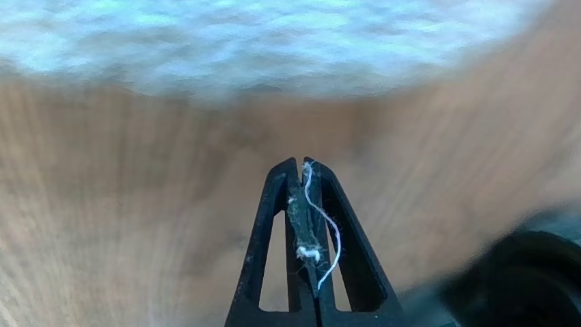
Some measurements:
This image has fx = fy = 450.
Q1. Camera-to-surface at x=560, y=1 range (centimetres)? No need to be exact. Format: JSON
A1. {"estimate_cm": 18}

Q2. Who's closer to the camera, the surface at x=521, y=159 or the surface at x=202, y=217? Format: JSON
A2. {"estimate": "surface at x=202, y=217"}

Q3. depth from camera for the surface at x=462, y=184
Use centimetres. No need to be exact. Format: JSON
A3. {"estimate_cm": 27}

Q4. camera to the surface at x=28, y=297 distance pls
Use centimetres. No need to be exact. Format: JSON
A4. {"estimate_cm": 21}

